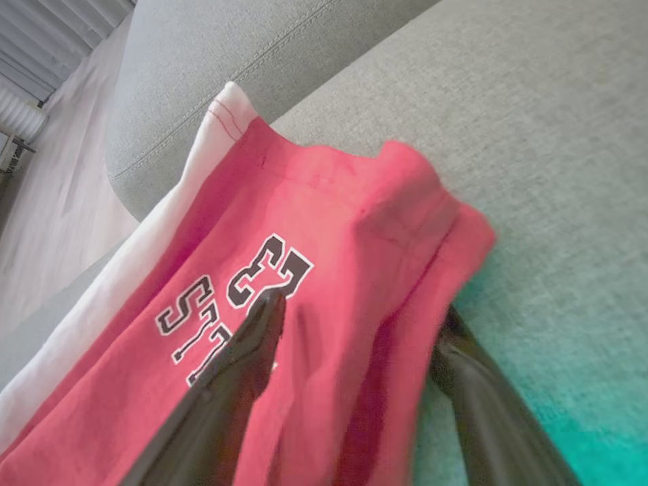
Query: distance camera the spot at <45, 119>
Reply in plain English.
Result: It's 273 cm away.
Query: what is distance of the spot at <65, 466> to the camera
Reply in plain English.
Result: It's about 11 cm away.
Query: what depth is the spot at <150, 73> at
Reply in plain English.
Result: 42 cm, roughly.
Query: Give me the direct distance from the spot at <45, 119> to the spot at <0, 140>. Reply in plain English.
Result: Just about 53 cm.
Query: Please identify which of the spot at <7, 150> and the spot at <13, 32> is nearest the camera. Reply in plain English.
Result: Closer: the spot at <7, 150>
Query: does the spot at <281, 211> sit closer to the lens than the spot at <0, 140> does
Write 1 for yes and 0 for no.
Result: 1
